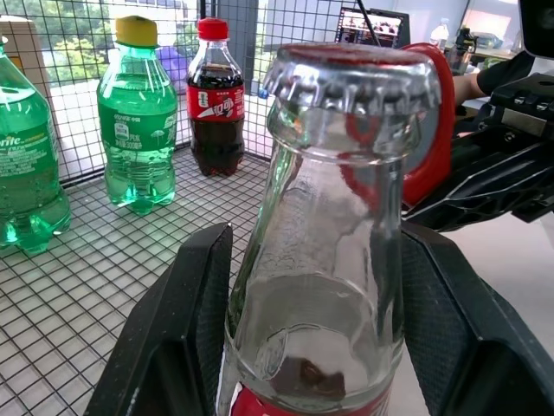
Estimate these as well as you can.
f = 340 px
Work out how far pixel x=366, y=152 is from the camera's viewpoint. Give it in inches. 2.7
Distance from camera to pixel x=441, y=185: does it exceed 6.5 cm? yes
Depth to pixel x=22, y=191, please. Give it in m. 0.231
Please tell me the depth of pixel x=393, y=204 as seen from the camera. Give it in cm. 7.5
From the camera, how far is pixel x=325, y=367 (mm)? 78
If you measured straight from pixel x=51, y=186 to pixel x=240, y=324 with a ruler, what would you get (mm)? 232
